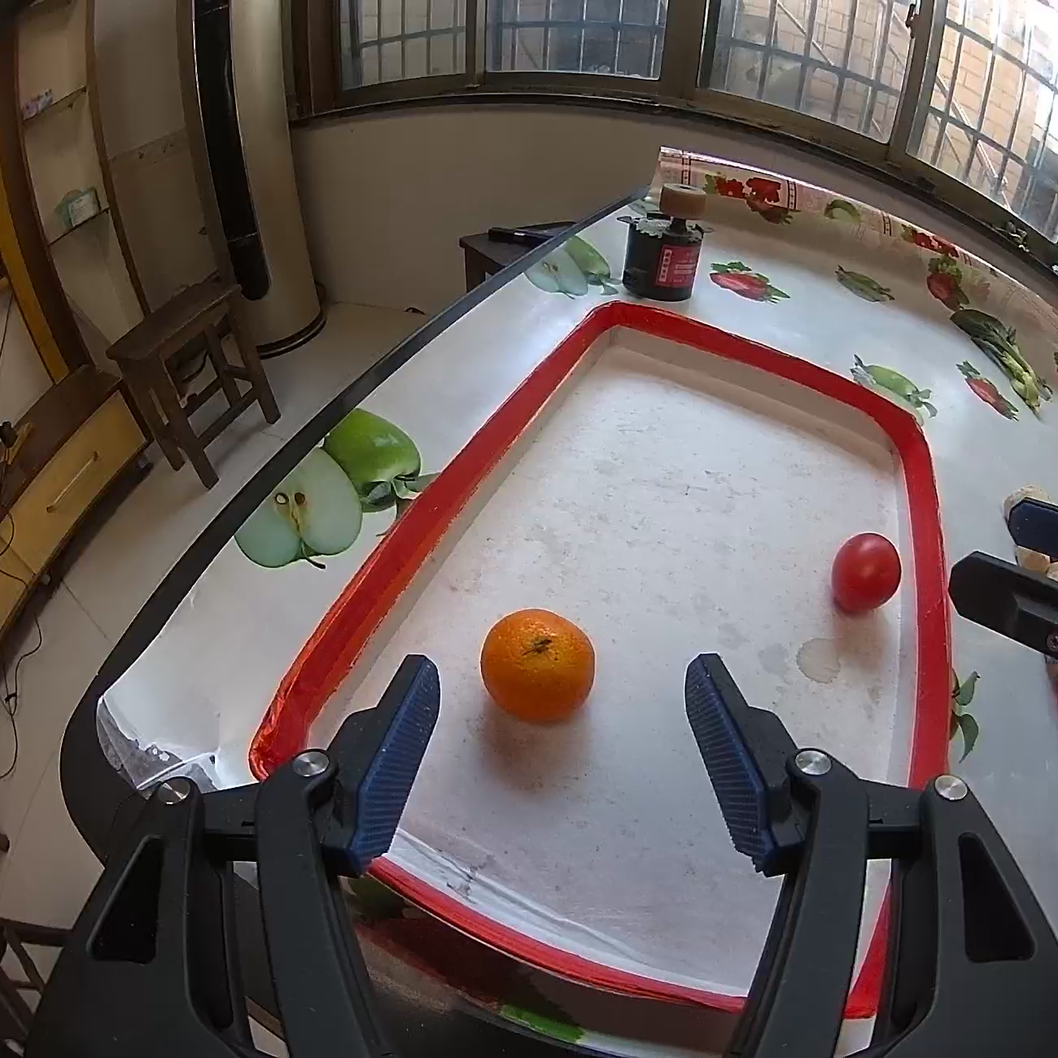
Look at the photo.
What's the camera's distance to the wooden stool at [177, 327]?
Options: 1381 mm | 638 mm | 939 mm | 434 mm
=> 939 mm
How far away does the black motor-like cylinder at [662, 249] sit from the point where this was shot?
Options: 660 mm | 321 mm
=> 321 mm
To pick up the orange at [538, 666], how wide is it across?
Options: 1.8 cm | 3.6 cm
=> 3.6 cm
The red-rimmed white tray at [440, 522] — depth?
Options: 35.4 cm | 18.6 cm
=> 18.6 cm
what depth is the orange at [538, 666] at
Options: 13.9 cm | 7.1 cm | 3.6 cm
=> 13.9 cm
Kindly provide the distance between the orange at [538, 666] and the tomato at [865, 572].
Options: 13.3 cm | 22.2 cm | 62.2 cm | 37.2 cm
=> 13.3 cm
